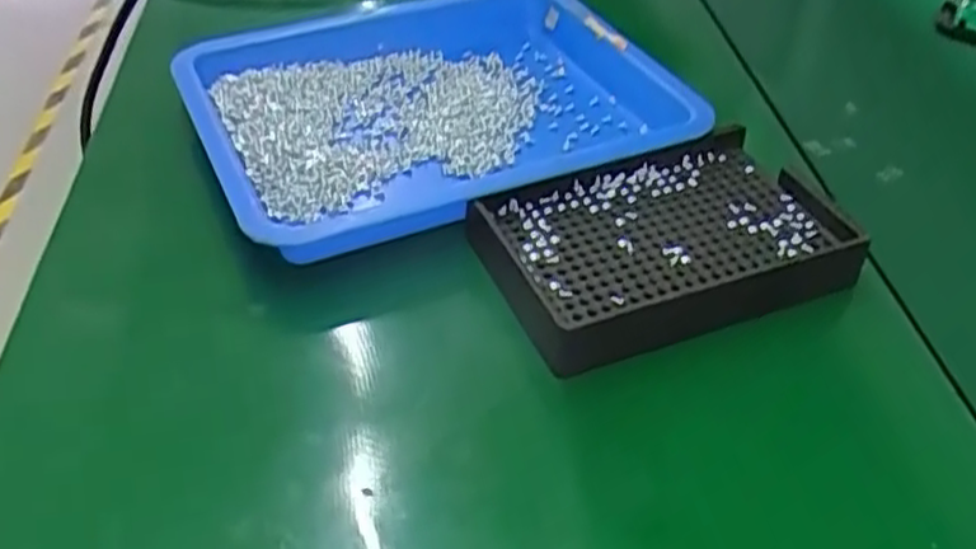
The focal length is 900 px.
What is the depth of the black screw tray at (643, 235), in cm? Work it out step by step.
Endpoints: (504, 298), (826, 198)
Actual size ≈ 13.9 cm
Apparent size = √((826 - 504)² + (298 - 198)²) = 337 px
Distance = focal length × actual size / apparent size = 900 × 13.9 / 337 = 37.1 cm
